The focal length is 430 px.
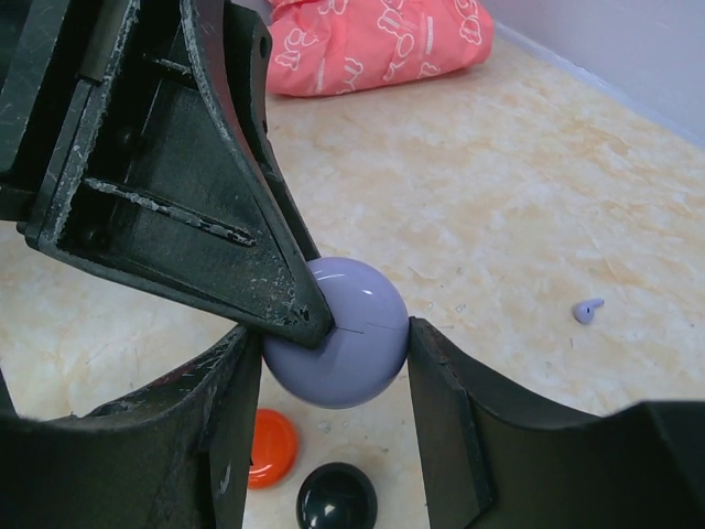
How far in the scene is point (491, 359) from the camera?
33.2 centimetres

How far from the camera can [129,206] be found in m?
0.126

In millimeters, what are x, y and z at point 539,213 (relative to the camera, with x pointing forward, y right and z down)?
(428, 186, -54)

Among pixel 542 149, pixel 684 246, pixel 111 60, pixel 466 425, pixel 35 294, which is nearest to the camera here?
pixel 466 425

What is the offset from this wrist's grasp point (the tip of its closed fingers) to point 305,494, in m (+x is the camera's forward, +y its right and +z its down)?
(0.107, -0.024, 0.115)

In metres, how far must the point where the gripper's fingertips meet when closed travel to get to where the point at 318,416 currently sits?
0.175

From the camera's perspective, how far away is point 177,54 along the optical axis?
12.0cm

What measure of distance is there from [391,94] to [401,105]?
2.4cm

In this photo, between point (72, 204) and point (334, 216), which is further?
point (334, 216)

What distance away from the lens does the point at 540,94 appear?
0.553 meters

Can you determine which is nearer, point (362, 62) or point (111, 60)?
point (111, 60)

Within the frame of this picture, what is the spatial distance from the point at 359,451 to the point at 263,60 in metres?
0.241

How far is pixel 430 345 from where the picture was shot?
11.8cm

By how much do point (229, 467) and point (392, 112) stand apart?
0.482m

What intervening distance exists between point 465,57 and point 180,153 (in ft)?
1.640

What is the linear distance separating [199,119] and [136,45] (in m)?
0.024

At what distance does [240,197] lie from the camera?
124 millimetres

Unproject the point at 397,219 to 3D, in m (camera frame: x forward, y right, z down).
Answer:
(0.414, 0.043, -0.046)

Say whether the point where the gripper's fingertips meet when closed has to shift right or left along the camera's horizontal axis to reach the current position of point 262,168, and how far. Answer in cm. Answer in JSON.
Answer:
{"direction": "left", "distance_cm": 2.8}

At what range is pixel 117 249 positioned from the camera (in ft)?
0.416

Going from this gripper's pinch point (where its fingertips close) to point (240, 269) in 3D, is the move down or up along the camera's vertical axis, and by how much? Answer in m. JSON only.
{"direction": "up", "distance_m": 0.020}

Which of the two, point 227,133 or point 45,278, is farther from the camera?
point 45,278

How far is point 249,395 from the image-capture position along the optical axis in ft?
0.400

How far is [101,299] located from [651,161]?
0.578 metres

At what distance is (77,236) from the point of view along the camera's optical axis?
12.0 cm

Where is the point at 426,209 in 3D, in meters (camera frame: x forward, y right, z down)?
(0.423, 0.073, -0.057)

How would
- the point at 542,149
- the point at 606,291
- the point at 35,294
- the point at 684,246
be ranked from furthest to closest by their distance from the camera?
the point at 542,149
the point at 684,246
the point at 606,291
the point at 35,294
